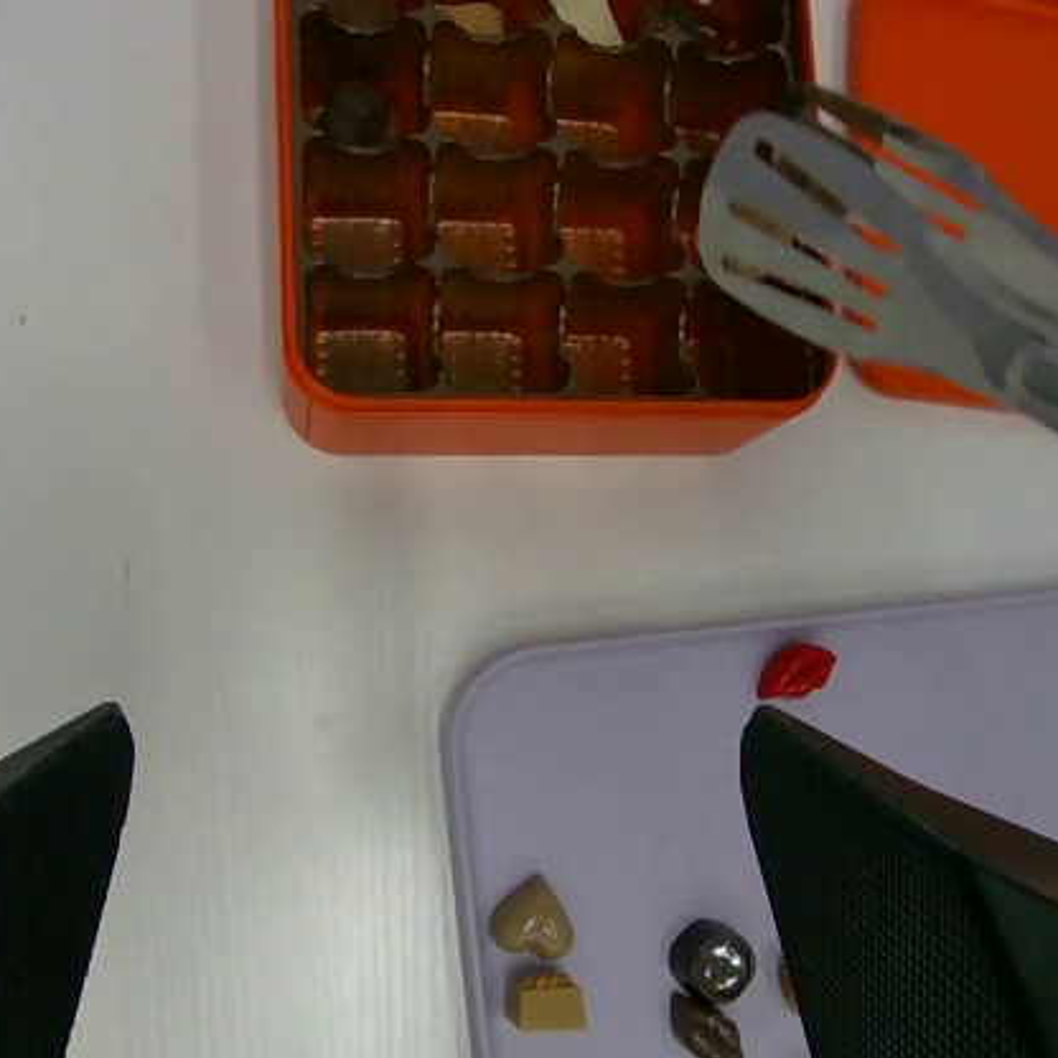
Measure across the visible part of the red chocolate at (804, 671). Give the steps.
Actual span ≈ 2.5 cm
Edge pixels: (761, 671), (830, 671)
Span in the image = 830 - 761 = 69 px
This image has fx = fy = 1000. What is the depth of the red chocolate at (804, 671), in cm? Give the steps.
Distance = focal length · actual span / span in the image = 1000 · 2.5 / 69 = 36.2 cm
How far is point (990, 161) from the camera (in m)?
0.416
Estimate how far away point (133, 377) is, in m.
0.347
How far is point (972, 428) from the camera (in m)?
0.405
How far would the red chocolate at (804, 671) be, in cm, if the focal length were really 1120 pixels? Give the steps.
Distance = focal length · actual span / span in the image = 1120 · 2.5 / 69 = 40.6 cm
